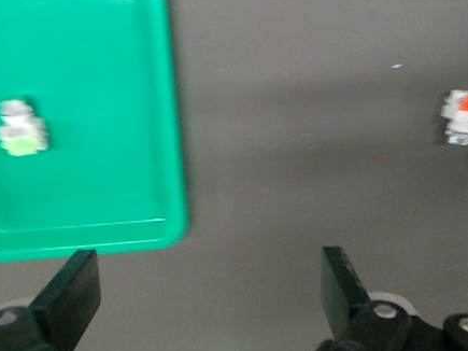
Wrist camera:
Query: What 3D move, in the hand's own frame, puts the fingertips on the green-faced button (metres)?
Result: Left: 0.226 m, then up: 0.029 m, then forward: 0.293 m.
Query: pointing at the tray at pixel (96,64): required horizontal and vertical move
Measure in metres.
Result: Left: 0.150 m, then up: 0.099 m.
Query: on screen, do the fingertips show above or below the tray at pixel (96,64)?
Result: Below.
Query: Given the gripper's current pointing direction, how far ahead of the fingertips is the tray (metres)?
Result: 0.315 m.
